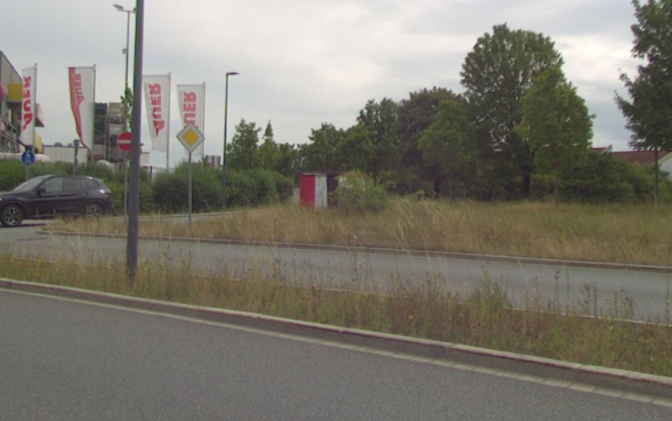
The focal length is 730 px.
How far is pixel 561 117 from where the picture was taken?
1532 inches

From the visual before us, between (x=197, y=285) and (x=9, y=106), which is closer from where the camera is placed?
(x=197, y=285)

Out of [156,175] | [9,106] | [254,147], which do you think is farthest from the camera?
[9,106]

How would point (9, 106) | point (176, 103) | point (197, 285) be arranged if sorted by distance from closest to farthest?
1. point (197, 285)
2. point (176, 103)
3. point (9, 106)

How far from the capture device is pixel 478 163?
53765mm

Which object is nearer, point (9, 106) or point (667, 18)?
point (667, 18)

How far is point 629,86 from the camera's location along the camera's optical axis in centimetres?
3889

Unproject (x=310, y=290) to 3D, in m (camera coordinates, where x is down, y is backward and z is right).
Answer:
(1.07, -10.23, -0.37)

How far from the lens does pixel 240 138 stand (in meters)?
44.4

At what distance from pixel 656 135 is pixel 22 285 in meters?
35.2

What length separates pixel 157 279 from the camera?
9.71 meters

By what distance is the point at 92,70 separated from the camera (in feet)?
116

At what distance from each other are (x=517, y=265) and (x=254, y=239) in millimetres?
6422

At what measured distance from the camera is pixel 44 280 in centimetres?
1027

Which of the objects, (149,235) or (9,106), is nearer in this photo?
(149,235)

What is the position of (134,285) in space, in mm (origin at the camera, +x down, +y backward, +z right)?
(918, -9174, -2556)

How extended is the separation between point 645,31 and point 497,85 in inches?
651

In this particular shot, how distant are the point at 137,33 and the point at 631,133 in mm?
37465

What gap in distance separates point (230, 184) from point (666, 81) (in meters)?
23.6

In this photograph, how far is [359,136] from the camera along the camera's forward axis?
219 ft

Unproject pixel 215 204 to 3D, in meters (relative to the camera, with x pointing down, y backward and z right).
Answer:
(-0.31, -37.59, -6.27)

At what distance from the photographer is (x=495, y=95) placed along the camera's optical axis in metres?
50.8

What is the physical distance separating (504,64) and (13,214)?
119 feet
